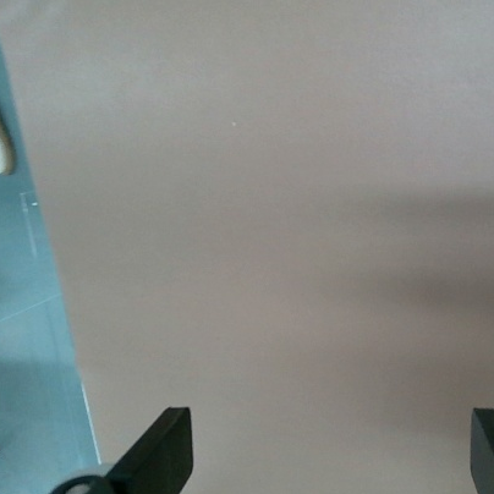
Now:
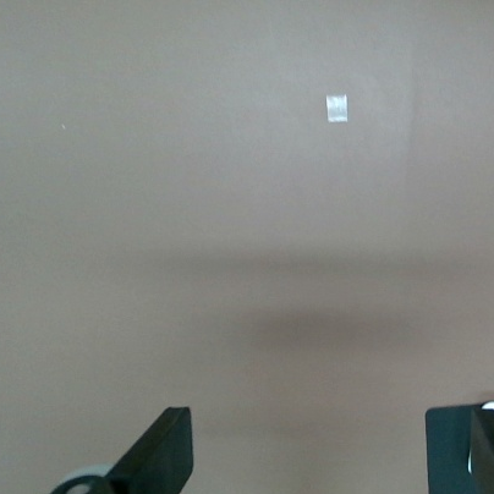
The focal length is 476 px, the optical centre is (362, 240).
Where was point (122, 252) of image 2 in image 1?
[292, 245]
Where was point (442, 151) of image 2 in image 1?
out of view
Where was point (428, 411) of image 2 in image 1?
out of view
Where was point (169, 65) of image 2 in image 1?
[323, 43]
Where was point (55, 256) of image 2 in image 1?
[235, 249]
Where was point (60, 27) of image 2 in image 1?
[221, 22]
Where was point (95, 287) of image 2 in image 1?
[271, 280]
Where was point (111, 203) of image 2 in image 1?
[279, 196]
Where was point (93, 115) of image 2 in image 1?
[256, 108]
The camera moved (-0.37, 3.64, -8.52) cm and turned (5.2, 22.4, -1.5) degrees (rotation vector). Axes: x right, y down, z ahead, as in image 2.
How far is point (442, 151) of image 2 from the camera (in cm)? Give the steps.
Match in image 1: out of view, so can't triangulate
Estimated depth ≈ 59.8 cm
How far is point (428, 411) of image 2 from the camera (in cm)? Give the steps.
Match in image 1: out of view, so can't triangulate
Estimated depth ≈ 65.7 cm
